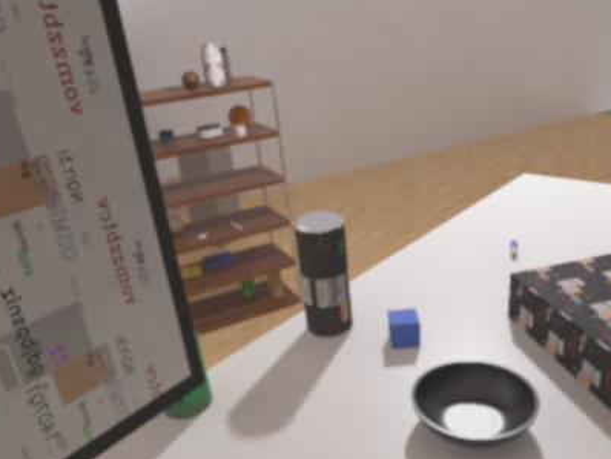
The depth of the bowl at (475,402) is 48.5 centimeters.
The depth of the can at (324,274) is 58.5 centimeters.
The depth of pixel (359,301) is 69.0 centimeters.
The depth of pixel (134,336) is 27.8 centimeters.
The depth of pixel (516,424) is 44.9 centimeters.
The depth of pixel (373,445) is 45.6 centimeters.
Measured point to point, the can at (324,274) and pixel (359,301) are 12.3 centimeters apart.
